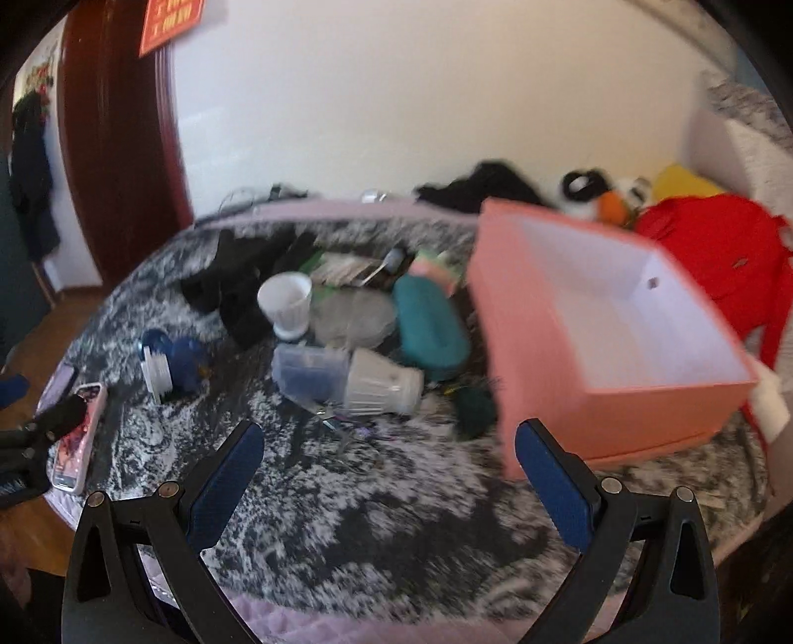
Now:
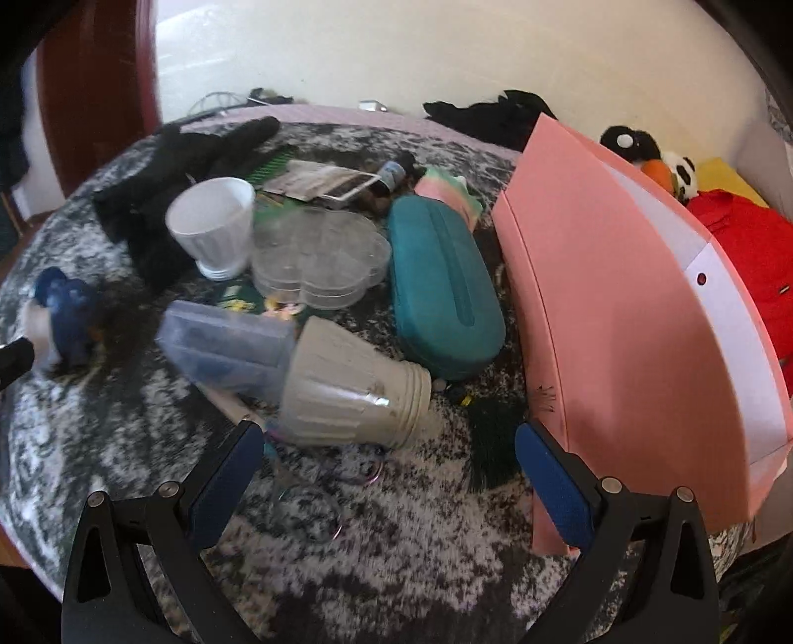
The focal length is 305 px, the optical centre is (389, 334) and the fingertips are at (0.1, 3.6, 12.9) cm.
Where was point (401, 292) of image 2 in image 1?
[404, 333]
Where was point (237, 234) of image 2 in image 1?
[304, 309]
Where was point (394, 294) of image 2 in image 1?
[401, 337]
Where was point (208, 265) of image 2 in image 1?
[284, 329]
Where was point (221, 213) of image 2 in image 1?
[292, 296]
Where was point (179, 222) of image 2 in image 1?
[266, 302]
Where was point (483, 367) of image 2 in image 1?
[460, 373]
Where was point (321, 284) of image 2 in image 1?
[357, 335]
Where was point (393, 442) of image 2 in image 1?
[406, 409]
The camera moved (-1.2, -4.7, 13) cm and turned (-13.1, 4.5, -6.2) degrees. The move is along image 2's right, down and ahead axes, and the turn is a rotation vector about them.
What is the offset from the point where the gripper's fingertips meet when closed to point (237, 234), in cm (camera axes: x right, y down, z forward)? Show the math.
In image 1: (304, 309)
Lens distortion: too large to triangulate
Estimated depth ≈ 17.4 cm
Right of the camera ≈ -9.9 cm
Down from the camera ≈ -6.6 cm
From the fingertips = (right, down, depth) − fingertips = (-9.9, -6.6, 17.4) − (0.1, 3.6, 12.9) = (-10.0, -10.2, 4.5) cm
Would closing now pinch that exact spot? no
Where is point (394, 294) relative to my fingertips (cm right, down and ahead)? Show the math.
In image 1: (401, 337)
Lens distortion: small
Corrected for the turn = (401, 337) rotated by (13.1, -4.5, 6.2) degrees = (380, 266)
Disparity in y = 266 − 294 = -28 px
Pixels from centre = 266 − 334 = -68 px
Depth = (focal length × move down − pixels from centre × move ahead) ÷ disparity = (305 × (-4.7) − (-68) × 13) ÷ (-28) = (-1433.5 − (-884)) ÷ (-28) = -549.5 ÷ (-28) = 19.6 cm
Right of the camera = (x − centre x) × depth ÷ focal length = (394 − 389) × 19.6 ÷ 305 = 0.3 cm
Down from the camera = (y − centre y) × depth ÷ focal length = (294 − 334) × 19.6 ÷ 305 = -2.6 cm
From the fingertips = (right, down, depth) − fingertips = (0.3, -2.6, 19.6) − (0.1, 3.6, 12.9) = (0.2, -6.2, 6.7) cm
Would closing now pinch that exact spot? no
